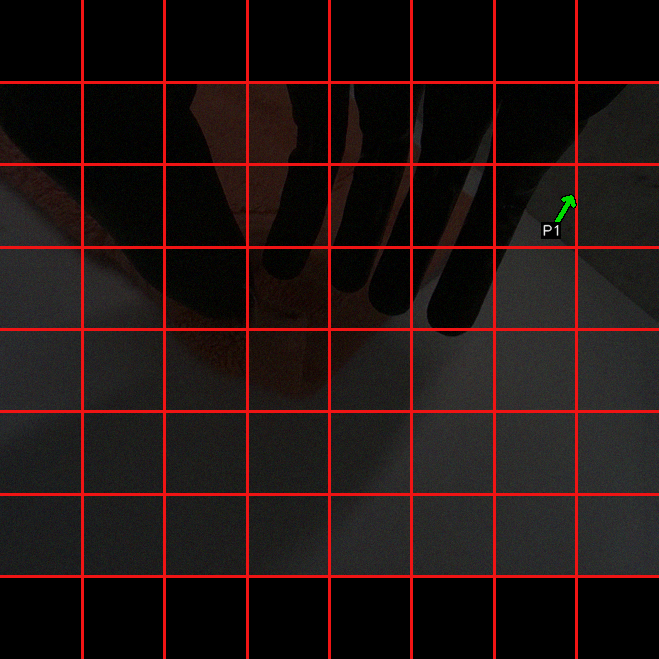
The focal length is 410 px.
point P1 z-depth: 53.1 cm
